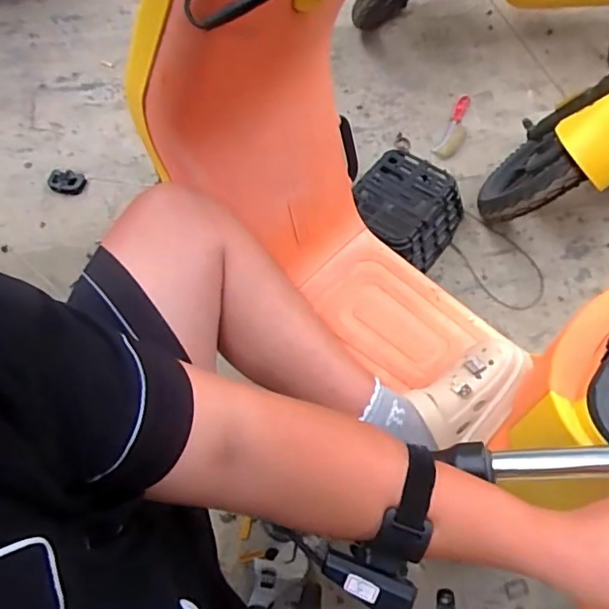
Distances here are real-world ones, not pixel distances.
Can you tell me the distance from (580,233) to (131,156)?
1.142 metres

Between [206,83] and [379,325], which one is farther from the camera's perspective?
[379,325]

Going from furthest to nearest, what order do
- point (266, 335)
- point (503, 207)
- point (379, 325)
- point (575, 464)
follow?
point (503, 207)
point (379, 325)
point (266, 335)
point (575, 464)

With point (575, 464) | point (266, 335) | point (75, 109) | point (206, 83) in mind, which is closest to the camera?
point (575, 464)

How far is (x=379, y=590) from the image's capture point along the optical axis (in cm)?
39.4

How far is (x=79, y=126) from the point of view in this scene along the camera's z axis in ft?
4.589

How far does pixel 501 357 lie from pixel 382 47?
1.202 meters

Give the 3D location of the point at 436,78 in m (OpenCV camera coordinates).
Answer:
(0.382, -0.656, 1.578)

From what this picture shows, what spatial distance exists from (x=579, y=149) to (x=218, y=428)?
98.3 centimetres

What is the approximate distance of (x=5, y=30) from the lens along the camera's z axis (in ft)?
5.055

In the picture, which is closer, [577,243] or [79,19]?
[577,243]

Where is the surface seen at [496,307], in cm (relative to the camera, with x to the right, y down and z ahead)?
(43.9, 0.7, 124.4)

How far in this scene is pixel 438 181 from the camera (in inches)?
48.96

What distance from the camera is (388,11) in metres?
1.647

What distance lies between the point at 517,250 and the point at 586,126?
0.334 metres

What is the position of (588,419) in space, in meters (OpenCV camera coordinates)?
(0.278, 0.113, 0.533)

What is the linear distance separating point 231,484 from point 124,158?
1.188 metres

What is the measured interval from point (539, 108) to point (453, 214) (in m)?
0.515

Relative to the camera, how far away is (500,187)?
4.357ft

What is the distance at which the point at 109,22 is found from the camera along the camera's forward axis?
1.559m

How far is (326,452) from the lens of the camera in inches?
15.05

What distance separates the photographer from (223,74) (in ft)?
1.867
